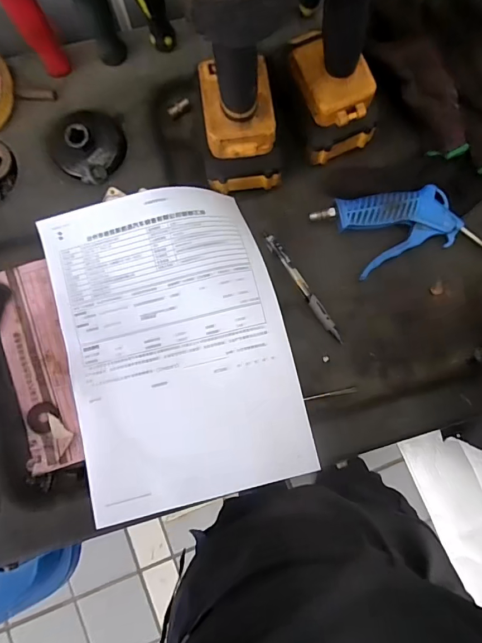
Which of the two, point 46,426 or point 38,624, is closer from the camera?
point 46,426

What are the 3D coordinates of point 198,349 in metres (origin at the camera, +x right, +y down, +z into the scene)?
(-0.040, 0.027, 0.403)

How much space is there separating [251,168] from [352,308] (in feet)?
0.577

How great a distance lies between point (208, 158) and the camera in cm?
41.1

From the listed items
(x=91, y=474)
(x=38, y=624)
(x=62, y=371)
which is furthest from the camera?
(x=38, y=624)

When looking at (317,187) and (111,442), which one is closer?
(111,442)

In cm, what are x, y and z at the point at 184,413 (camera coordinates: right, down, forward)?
(-5.2, 8.8, 39.7)

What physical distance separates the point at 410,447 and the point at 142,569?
0.923m

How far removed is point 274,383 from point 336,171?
24.1 cm

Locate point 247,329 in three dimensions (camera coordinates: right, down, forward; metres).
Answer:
(0.007, 0.008, 0.400)

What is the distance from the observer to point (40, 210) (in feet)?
1.423

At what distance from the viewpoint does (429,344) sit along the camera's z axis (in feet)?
1.406

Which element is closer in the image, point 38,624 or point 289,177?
point 289,177

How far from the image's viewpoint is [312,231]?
17.54 inches

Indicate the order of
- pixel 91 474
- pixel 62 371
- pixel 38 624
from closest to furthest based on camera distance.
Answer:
pixel 91 474 → pixel 62 371 → pixel 38 624

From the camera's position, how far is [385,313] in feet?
1.444

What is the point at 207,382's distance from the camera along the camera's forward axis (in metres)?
0.399

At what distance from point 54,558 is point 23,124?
58.6 centimetres

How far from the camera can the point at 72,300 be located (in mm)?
419

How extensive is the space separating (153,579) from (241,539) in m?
0.970

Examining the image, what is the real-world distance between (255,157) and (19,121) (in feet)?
0.781

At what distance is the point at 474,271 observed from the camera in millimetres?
435

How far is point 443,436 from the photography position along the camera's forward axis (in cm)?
123.1
